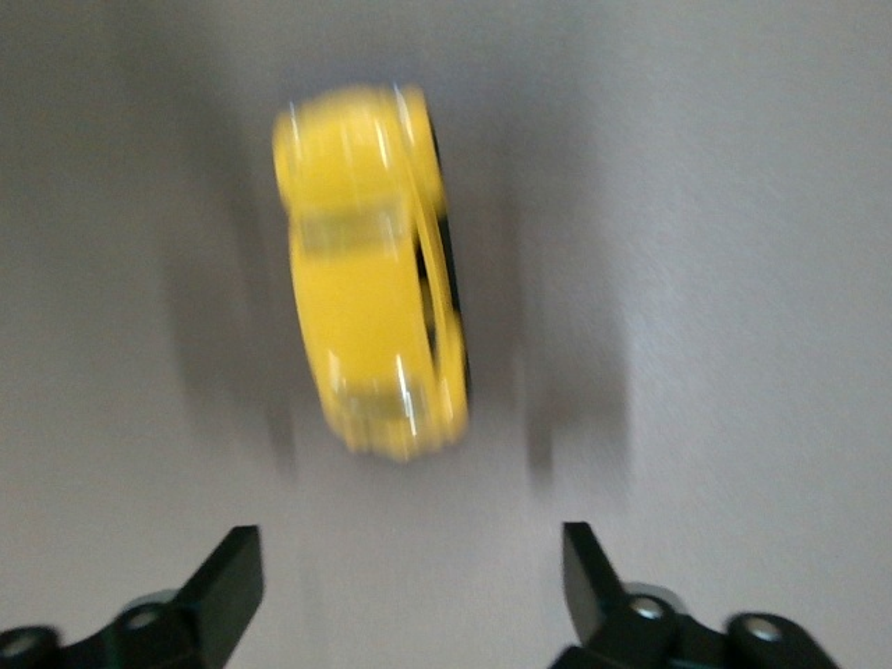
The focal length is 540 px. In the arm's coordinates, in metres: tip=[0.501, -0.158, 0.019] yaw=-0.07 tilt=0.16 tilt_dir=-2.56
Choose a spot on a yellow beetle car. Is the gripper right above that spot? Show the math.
Yellow beetle car: at (354, 152)
Where the gripper would land: (424, 499)
Offset right in the image ≈ -0.009 m
Offset up in the image ≈ 0.109 m
Image right, in the arm's axes = (cos(yaw), sin(yaw)) = (cos(-0.07), sin(-0.07)) = (0.998, -0.070)
Image up, in the arm's axes = (-sin(yaw), cos(yaw)) = (0.070, 0.998)
Move = offset right × image right + offset up × image up = -0.009 × (0.998, -0.070) + 0.109 × (0.070, 0.998) = (-0.001, 0.109) m
New position = tip + move = (0.501, -0.158) + (-0.001, 0.109) = (0.500, -0.049) m
Length of the move = √((-0.001)² + 0.109²) = 0.109 m
Lined up (within 0.02 m)? 0.109 ≥ 0.02, so no
